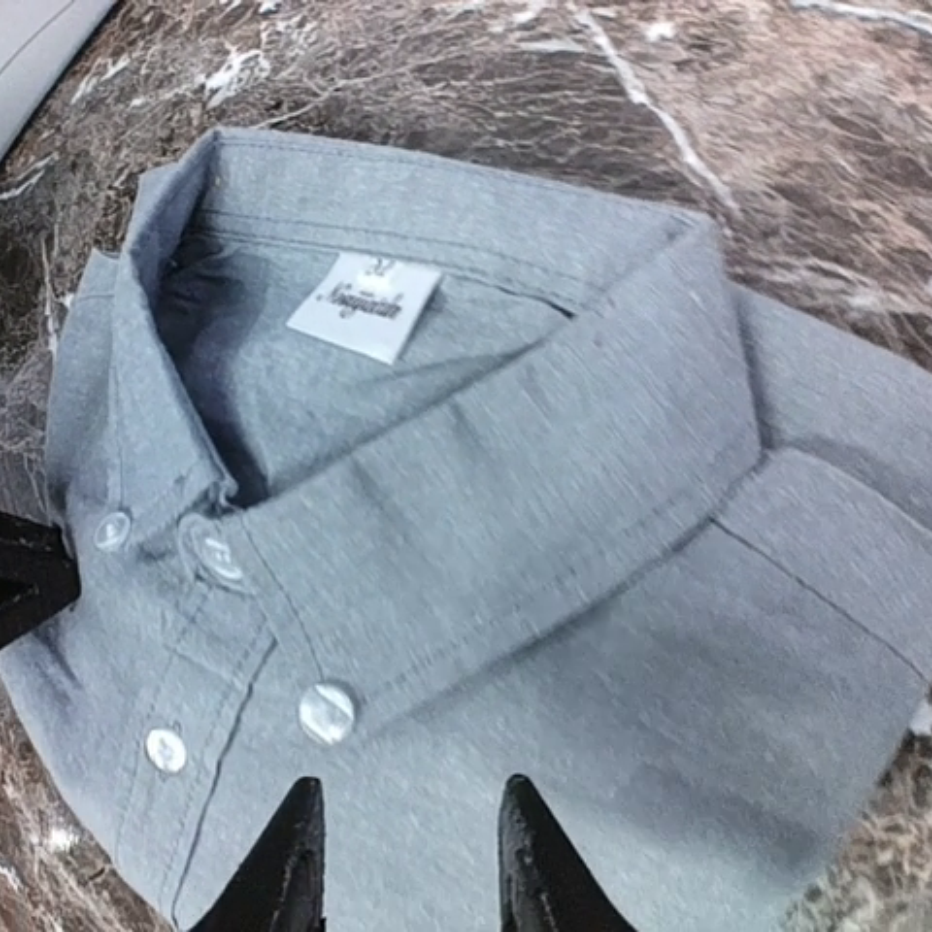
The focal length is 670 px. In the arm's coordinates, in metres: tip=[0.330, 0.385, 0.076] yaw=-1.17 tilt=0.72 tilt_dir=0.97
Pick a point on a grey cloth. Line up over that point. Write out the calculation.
Grey cloth: at (624, 548)
Where the gripper would land: (479, 755)
Offset right in the picture ≈ 0.028 m
Offset up in the picture ≈ 0.040 m
Picture right, in the arm's axes = (cos(yaw), sin(yaw)) = (cos(-1.17), sin(-1.17)) = (0.390, -0.921)
Picture up, in the arm's axes = (-sin(yaw), cos(yaw)) = (0.921, 0.390)
Move = offset right × picture right + offset up × picture up = 0.028 × (0.390, -0.921) + 0.040 × (0.921, 0.390) = (0.048, -0.010) m
Goal = tip + move = (0.330, 0.385) + (0.048, -0.010) = (0.378, 0.375) m
Length of the move = √(0.048² + (-0.010)²) = 0.049 m
Lined up before the move (within 0.02 m)? 0.049 ≥ 0.02, so no
